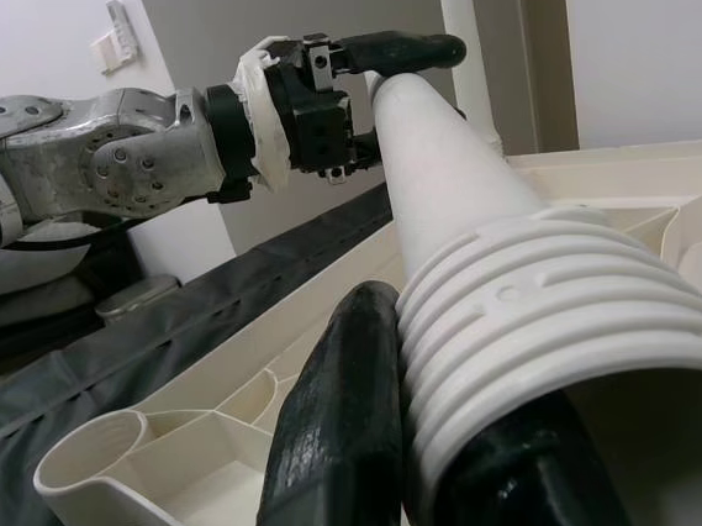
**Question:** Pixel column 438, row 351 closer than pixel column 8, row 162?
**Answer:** yes

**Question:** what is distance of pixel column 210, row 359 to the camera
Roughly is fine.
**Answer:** 28 centimeters

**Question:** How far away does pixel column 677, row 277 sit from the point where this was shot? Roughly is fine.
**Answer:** 6 centimeters

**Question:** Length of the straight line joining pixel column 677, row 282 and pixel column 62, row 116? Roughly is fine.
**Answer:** 25 centimeters

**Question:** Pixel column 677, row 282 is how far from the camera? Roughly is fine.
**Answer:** 6 centimeters

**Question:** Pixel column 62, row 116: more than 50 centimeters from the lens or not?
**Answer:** no

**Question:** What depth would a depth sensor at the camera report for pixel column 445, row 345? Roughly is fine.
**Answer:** 6 centimeters

